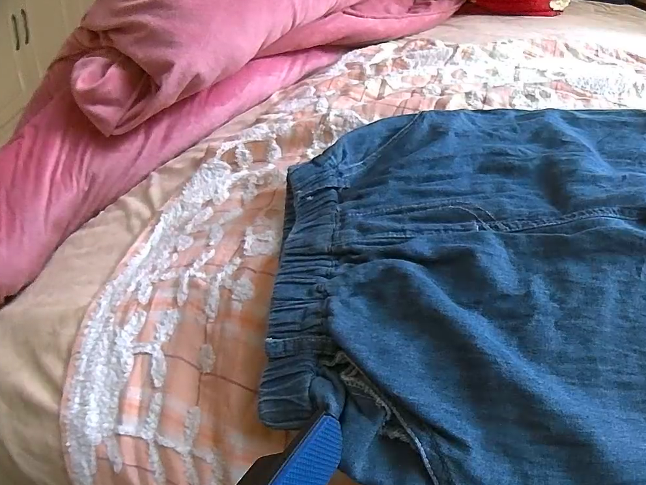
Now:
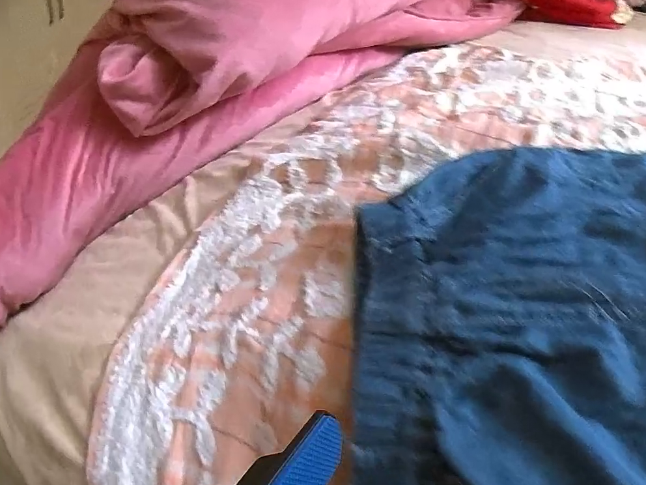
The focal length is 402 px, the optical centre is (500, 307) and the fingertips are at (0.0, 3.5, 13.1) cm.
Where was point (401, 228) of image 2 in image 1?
[321, 180]
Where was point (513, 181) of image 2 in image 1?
[418, 136]
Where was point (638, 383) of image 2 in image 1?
[516, 279]
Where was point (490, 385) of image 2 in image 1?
[378, 281]
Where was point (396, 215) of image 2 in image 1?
[318, 171]
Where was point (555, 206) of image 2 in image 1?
[452, 150]
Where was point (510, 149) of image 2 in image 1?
[419, 113]
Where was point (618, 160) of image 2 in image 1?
[521, 115]
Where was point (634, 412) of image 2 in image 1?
[511, 302]
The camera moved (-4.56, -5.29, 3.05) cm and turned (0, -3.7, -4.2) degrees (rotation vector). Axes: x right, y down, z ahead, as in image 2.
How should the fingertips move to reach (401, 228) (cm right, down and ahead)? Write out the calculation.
In image 1: (321, 180)
Lens distortion: too large to triangulate
Depth by eye ≈ 24.2 cm
Right of the camera ≈ -6.2 cm
Down from the camera ≈ -4.9 cm
Offset = (right, down, depth) − fingertips = (-6.2, -4.9, 24.2) − (0.0, 3.5, 13.1) = (-6.2, -8.4, 11.1) cm
Between the fingers? no
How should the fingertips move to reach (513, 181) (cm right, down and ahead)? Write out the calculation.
In image 1: (418, 136)
Lens distortion: too large to triangulate
Depth by eye ≈ 27.3 cm
Right of the camera ≈ 0.9 cm
Down from the camera ≈ -8.9 cm
Offset = (right, down, depth) − fingertips = (0.9, -8.9, 27.3) − (0.0, 3.5, 13.1) = (0.9, -12.4, 14.2) cm
Between the fingers? no
